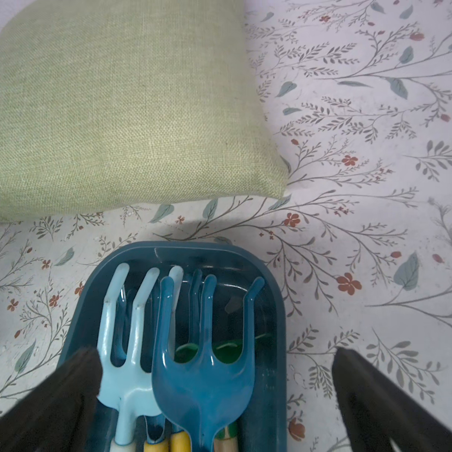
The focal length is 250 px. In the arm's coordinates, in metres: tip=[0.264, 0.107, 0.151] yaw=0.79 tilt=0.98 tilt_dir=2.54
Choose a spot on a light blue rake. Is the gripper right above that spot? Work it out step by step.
Light blue rake: at (132, 352)
Spot straight below the gripper: (252, 366)
Offset right in the image ≈ -0.090 m
Offset up in the image ≈ 0.008 m
Image right, in the arm's axes = (cos(yaw), sin(yaw)) = (cos(0.79), sin(0.79)) = (0.704, 0.710)
Image up, in the arm's axes = (-sin(yaw), cos(yaw)) = (-0.710, 0.704)
Move = offset right × image right + offset up × image up = -0.090 × (0.704, 0.710) + 0.008 × (-0.710, 0.704) = (-0.069, -0.058) m
New position = tip + move = (0.264, 0.107) + (-0.069, -0.058) = (0.195, 0.049) m
Length of the move = √((-0.069)² + (-0.058)²) = 0.090 m
Lined up (within 0.02 m)? 0.090 ≥ 0.02, so no
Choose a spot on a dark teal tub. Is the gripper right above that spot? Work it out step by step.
Dark teal tub: at (170, 251)
Spot straight below the gripper: (252, 366)
Offset right in the image ≈ -0.062 m
Offset up in the image ≈ 0.079 m
Image right, in the arm's axes = (cos(yaw), sin(yaw)) = (cos(0.79), sin(0.79)) = (0.704, 0.710)
Image up, in the arm's axes = (-sin(yaw), cos(yaw)) = (-0.710, 0.704)
Move = offset right × image right + offset up × image up = -0.062 × (0.704, 0.710) + 0.079 × (-0.710, 0.704) = (-0.100, 0.012) m
New position = tip + move = (0.264, 0.107) + (-0.100, 0.012) = (0.164, 0.119) m
Length of the move = √((-0.100)² + 0.012²) = 0.101 m
Lined up (within 0.02 m)? 0.101 ≥ 0.02, so no
